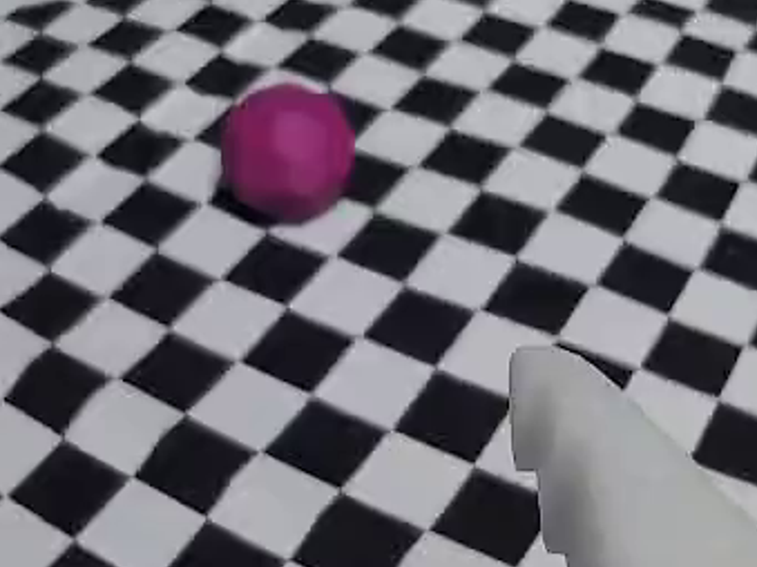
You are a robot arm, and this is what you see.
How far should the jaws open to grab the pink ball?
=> 1.3 inches
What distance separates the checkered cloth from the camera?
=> 9.7 inches
